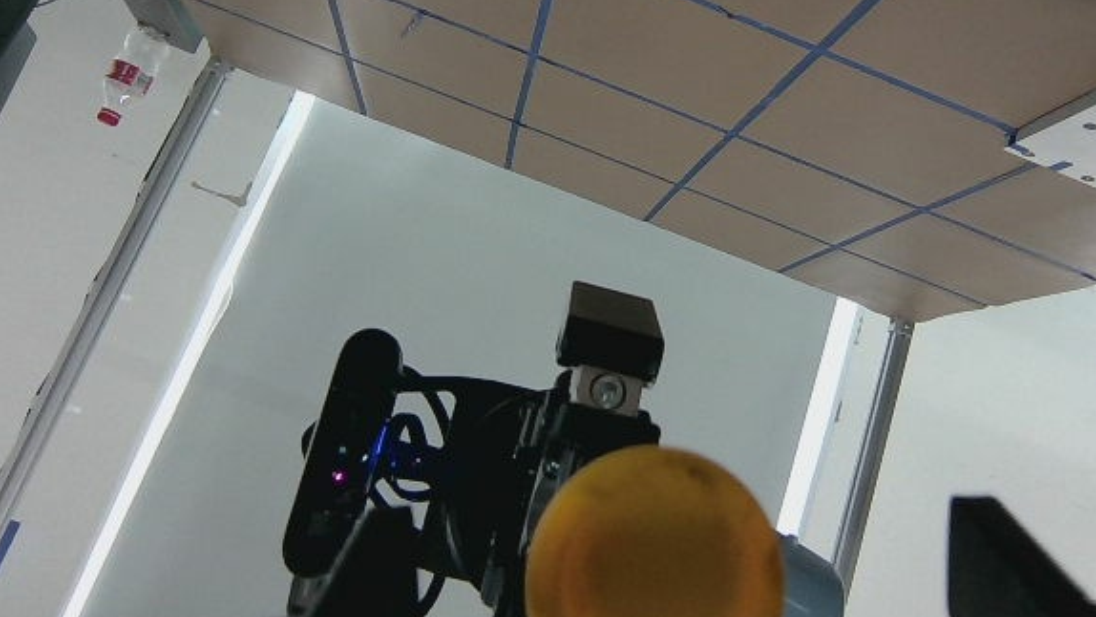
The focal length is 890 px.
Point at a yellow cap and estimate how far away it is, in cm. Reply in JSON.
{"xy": [655, 556], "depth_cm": 13.1}
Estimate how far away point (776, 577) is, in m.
0.132
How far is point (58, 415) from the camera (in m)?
1.315
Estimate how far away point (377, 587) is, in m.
0.122
